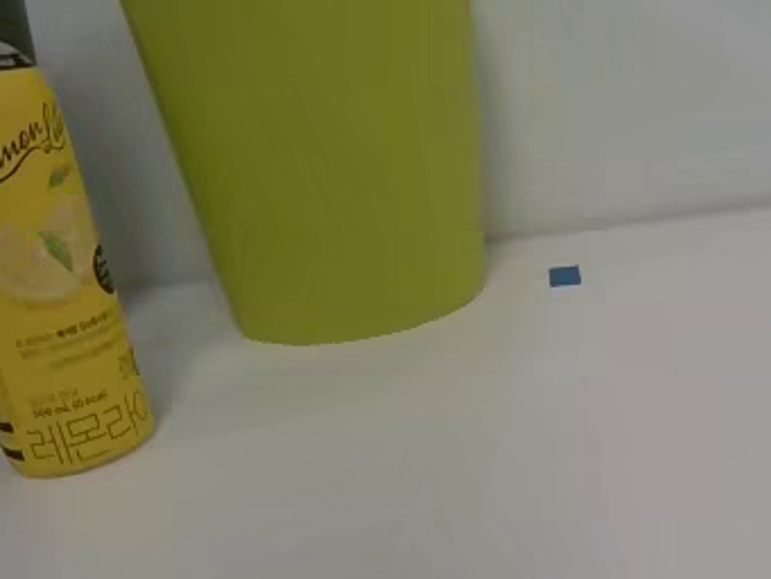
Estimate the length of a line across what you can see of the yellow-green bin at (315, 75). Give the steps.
Actual size ≈ 16.7 cm
Edge pixels: (162, 109), (476, 93)
Apparent size = √((476 − 162)² + (109 − 93)²) = 314 px
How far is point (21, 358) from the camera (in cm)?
35.2
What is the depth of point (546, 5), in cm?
57.9
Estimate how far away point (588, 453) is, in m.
0.340
